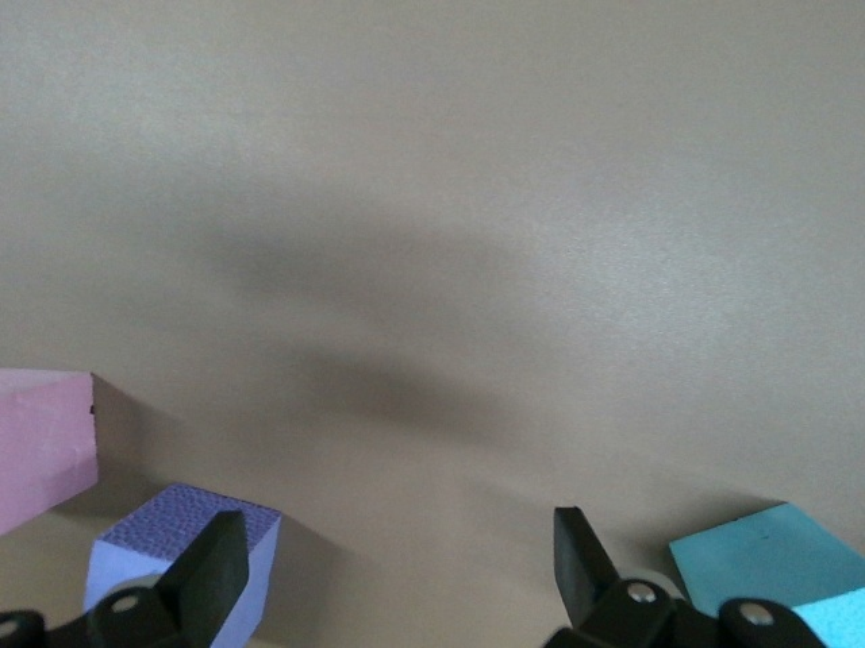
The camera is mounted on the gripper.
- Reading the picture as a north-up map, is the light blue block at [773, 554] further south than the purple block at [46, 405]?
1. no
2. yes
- 2
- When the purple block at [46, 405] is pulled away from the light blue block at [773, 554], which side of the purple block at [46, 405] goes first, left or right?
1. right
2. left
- 2
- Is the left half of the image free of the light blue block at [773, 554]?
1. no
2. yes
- 2
